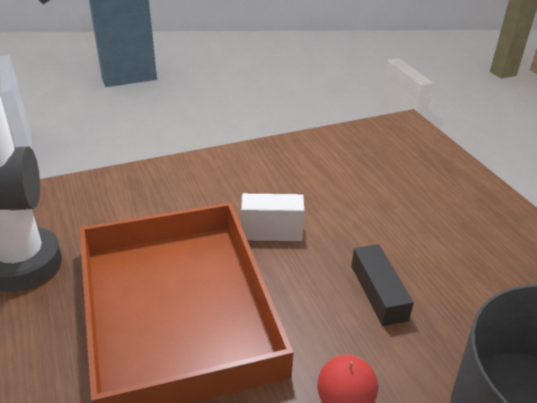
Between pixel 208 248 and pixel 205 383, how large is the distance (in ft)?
0.82

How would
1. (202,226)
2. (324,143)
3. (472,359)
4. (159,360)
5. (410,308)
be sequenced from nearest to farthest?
(472,359) → (159,360) → (410,308) → (202,226) → (324,143)

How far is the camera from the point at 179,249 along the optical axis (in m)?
0.83

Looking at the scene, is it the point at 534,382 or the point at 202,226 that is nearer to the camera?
the point at 534,382

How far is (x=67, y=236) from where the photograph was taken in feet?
2.80

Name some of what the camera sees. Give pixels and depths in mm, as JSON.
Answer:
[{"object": "block", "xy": [382, 285], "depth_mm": 734}]

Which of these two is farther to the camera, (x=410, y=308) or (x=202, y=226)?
(x=202, y=226)

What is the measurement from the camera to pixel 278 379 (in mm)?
655

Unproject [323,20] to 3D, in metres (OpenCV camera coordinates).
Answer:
(0.383, -1.259, 3.983)

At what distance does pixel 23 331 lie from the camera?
0.71m

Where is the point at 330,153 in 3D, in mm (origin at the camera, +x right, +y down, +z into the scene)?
(113, -89, 1052)

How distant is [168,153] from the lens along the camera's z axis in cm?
270.8

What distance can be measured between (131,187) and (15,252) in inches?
9.77

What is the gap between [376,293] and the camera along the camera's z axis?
730mm

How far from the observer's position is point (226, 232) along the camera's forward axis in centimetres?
86.1

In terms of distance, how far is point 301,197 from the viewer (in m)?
0.84

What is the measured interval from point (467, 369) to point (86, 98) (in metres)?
2.92

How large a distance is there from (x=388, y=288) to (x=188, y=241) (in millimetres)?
299
